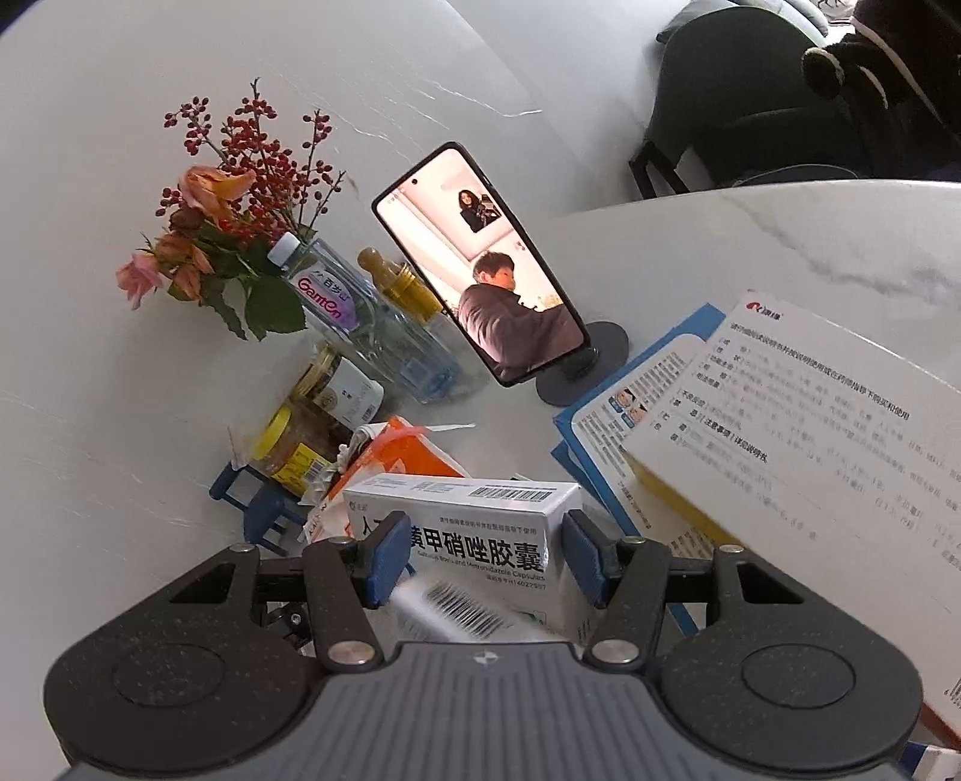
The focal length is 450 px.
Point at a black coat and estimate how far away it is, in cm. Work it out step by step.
Pixel: (518, 337)
Edges: (497, 286), (542, 364)
Size in the image = sqrt((542 - 497)^2 + (364 - 286)^2) = 90 px
Physical size: about 6.2 cm
Distance from the camera = focal length * physical size / size in the image = 450 * 6.2 / 90 = 31.0 cm
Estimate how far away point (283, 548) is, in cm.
50.0
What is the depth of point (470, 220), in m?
0.266
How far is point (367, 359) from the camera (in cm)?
43.9
